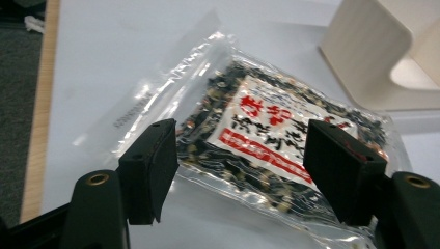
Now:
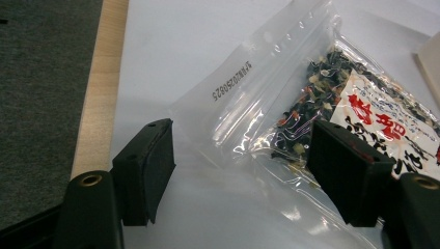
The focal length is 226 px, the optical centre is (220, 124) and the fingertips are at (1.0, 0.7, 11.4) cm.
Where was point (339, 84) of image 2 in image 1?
[231, 91]
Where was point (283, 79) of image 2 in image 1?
[183, 98]
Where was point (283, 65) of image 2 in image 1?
[183, 87]
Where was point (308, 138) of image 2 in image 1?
[200, 139]
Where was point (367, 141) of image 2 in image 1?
[250, 130]
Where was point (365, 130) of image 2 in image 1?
[250, 122]
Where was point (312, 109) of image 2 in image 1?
[205, 116]
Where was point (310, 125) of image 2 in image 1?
[202, 128]
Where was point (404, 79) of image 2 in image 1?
[307, 70]
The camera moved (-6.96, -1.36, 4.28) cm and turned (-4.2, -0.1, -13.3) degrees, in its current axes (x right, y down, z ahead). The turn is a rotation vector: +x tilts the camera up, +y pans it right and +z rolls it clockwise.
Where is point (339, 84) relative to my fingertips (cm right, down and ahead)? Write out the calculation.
Same point in image 1: (231, 91)
Lens distortion: small
Corrected for the turn = (231, 91) rotated by (4.2, 0.1, 13.3) degrees = (241, 78)
Disparity in x = 241 - 339 = -98 px
Pixels from centre = 241 - 220 = 21 px
Depth = (focal length * move right - pixels from centre * move ahead) / disparity = (226 * (-6.96) - 21 * 4.28) / (-98) = (-1572.96 - 89.88) / (-98) = -1662.84 / (-98) = 17.0 cm
Right of the camera = (x - centre x) * depth / focal length = (339 - 220) * 17.0 / 226 = 9.0 cm
Down from the camera = (y - centre y) * depth / focal length = (84 - 124) * 17.0 / 226 = -3.0 cm
From the fingertips = (right, down, depth) - fingertips = (9.0, -3.0, 17.0) - (1.0, 0.7, 11.4) = (8.0, -3.7, 5.6) cm
Is that point where the fingertips would close? no
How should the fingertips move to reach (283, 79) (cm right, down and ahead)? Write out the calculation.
Same point in image 1: (183, 98)
Lens distortion: small
Corrected for the turn = (183, 98) rotated by (4.2, 0.1, 13.3) degrees = (192, 73)
Disparity in x = 192 - 283 = -91 px
Pixels from centre = 192 - 220 = -28 px
Depth = (focal length * move right - pixels from centre * move ahead) / disparity = (226 * (-6.96) - (-28) * 4.28) / (-91) = (-1572.96 - (-119.84)) / (-91) = -1453.12 / (-91) = 16.0 cm
Right of the camera = (x - centre x) * depth / focal length = (283 - 220) * 16.0 / 226 = 4.5 cm
Down from the camera = (y - centre y) * depth / focal length = (79 - 124) * 16.0 / 226 = -3.2 cm
From the fingertips = (right, down, depth) - fingertips = (4.5, -3.2, 16.0) - (1.0, 0.7, 11.4) = (3.5, -3.9, 4.6) cm
Is that point where the fingertips would close? no
